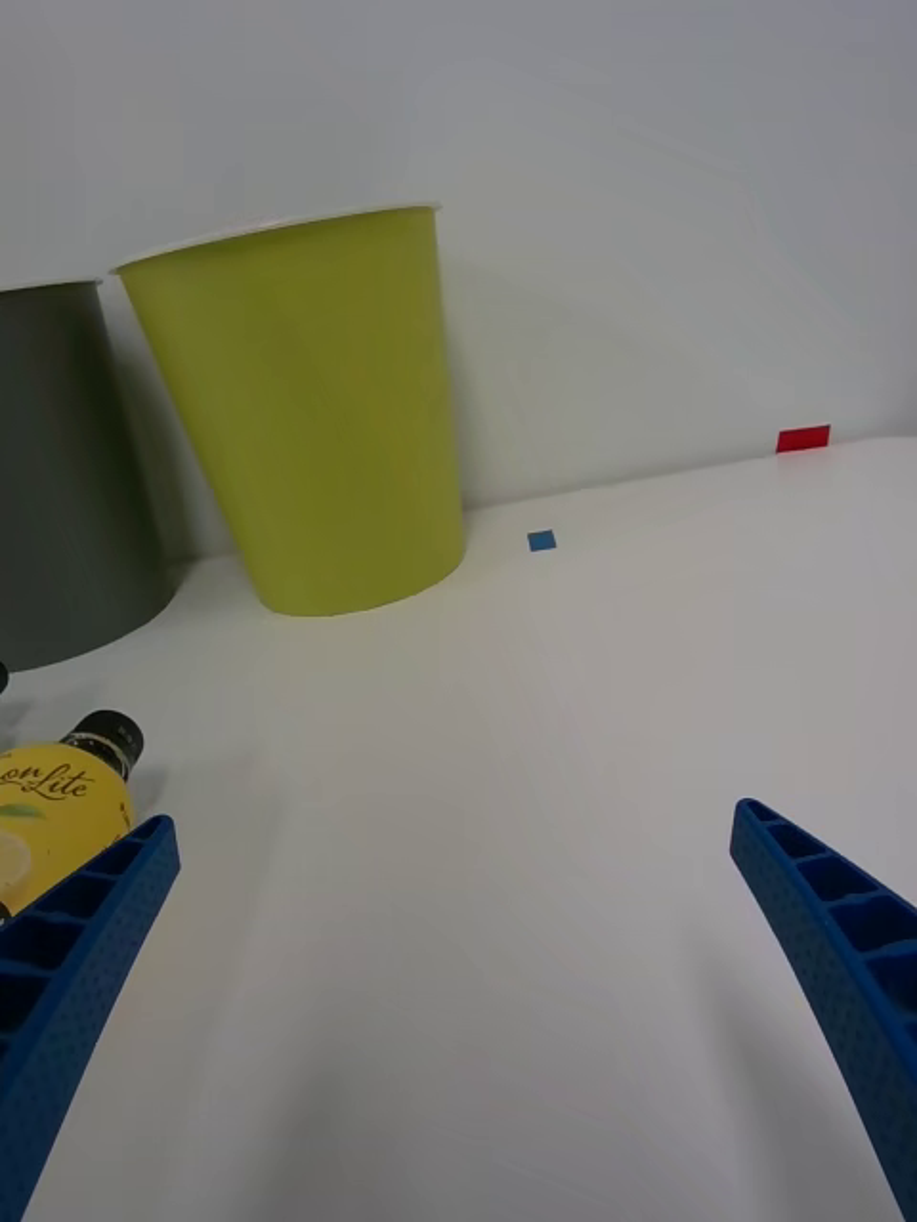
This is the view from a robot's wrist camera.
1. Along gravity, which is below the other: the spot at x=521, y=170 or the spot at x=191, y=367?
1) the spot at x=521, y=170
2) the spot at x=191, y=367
2
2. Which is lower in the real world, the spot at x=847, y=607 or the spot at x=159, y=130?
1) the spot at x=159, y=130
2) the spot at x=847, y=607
2
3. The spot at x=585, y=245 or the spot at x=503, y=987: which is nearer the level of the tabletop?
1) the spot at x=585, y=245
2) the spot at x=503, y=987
2
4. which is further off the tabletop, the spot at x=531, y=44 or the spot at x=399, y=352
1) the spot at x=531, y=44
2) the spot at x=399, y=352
1
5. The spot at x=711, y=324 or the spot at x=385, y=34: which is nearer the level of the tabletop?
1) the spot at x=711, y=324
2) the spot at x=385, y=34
1
